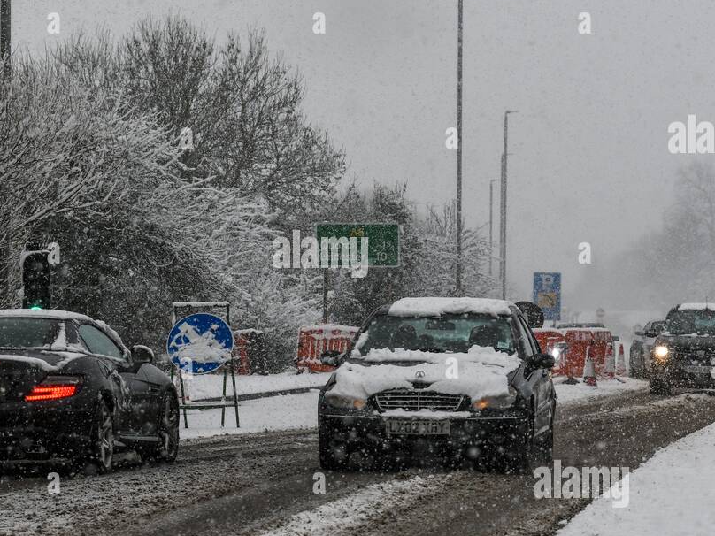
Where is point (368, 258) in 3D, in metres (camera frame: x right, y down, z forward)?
(0.31, -0.26, 39.66)

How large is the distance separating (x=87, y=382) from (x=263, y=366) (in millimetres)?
24912

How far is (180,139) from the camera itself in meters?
39.3

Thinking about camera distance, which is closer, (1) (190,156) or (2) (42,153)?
(2) (42,153)

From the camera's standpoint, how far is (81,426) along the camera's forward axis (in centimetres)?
1192

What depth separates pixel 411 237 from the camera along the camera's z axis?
182 ft

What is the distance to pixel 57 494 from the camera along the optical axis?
1094cm

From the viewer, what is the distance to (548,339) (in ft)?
115

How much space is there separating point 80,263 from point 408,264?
27.2 metres

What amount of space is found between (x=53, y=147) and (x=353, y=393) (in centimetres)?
1229

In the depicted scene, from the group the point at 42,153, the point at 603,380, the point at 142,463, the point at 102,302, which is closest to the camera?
the point at 142,463

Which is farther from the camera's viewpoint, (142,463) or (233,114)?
(233,114)

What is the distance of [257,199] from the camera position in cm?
4061

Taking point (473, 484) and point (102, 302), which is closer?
point (473, 484)

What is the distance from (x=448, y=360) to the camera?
13.3 m

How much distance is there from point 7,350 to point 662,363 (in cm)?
1825

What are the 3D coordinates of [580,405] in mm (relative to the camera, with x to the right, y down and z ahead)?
(3818, 2353, 24458)

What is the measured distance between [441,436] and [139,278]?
653 inches

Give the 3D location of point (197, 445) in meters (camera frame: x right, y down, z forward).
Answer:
(-1.87, 2.07, 16.59)

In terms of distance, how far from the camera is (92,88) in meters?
36.6

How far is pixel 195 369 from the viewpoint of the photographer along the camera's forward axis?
731 inches

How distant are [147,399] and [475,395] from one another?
3.23 meters

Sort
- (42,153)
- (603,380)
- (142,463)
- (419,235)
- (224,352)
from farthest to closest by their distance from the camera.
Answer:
(419,235)
(603,380)
(42,153)
(224,352)
(142,463)
